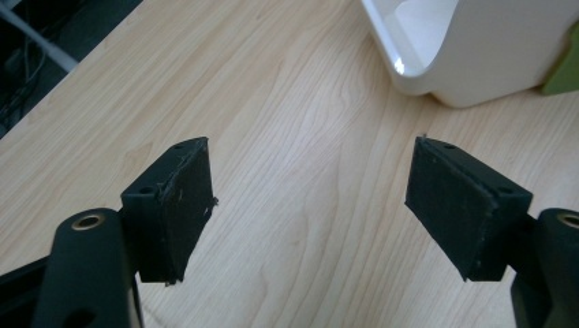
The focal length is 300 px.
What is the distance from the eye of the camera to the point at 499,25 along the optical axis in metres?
0.157

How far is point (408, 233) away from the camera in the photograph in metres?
0.198

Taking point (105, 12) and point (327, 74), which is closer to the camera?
point (327, 74)

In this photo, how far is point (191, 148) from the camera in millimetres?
94

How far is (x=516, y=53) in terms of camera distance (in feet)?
0.580

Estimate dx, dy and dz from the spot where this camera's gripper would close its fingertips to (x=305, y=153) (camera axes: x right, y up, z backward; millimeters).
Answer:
(8, 4, -134)

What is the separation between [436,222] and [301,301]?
132 millimetres

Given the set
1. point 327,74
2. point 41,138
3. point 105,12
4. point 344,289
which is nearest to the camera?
point 344,289

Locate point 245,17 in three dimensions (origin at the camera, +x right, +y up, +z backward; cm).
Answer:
(-5.1, 16.7, -33.5)

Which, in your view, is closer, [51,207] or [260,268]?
[260,268]

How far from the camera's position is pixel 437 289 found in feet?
0.592

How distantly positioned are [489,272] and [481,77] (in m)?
0.162

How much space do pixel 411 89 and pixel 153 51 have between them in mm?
296

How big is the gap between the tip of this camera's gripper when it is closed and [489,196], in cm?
5.8

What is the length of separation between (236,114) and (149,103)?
106 mm

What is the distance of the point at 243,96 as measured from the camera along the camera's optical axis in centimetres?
28.4

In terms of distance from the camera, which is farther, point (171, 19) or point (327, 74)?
point (171, 19)

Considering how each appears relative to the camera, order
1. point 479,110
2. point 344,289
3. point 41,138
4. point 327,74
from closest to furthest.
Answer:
1. point 344,289
2. point 479,110
3. point 327,74
4. point 41,138

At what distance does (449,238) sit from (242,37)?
0.986 feet

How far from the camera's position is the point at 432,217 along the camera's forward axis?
94mm

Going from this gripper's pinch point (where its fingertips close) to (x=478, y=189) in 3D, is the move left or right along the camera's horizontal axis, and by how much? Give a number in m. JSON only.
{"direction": "right", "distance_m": 0.043}

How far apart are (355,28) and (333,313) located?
252 mm

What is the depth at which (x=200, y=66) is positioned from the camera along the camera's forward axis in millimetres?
317

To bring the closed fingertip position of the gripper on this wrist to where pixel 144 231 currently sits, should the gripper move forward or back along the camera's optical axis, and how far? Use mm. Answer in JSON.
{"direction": "back", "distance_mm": 34}

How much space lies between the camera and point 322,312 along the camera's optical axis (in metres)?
0.190

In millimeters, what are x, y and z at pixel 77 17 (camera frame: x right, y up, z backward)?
(-1373, 950, -1898)

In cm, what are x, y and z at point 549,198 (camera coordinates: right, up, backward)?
(16.5, -2.2, -18.7)
